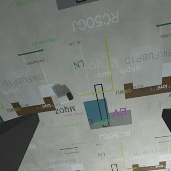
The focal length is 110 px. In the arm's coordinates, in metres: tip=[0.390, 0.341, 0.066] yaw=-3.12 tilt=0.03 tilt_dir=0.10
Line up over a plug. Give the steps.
Plug: at (65, 97)
Where the gripper would land: (99, 76)
Error right in the picture ≈ -0.064 m
Error up in the picture ≈ -0.037 m
Picture right, in the arm's axes = (cos(yaw), sin(yaw)) = (cos(-3.12), sin(-3.12)) = (-1.000, -0.022)
Picture up, in the arm's axes = (-sin(yaw), cos(yaw)) = (0.022, -1.000)
Move = error right × picture right + error up × picture up = -0.064 × (-1.000, -0.022) + (-0.037) × (0.022, -1.000) = (0.063, 0.038) m
Goal = tip + move = (0.390, 0.341) + (0.063, 0.038) = (0.453, 0.379) m
Distance to move = √(0.063² + 0.038²) = 0.074 m
Lined up already (within 0.02 m)? 0.074 ≥ 0.02, so no
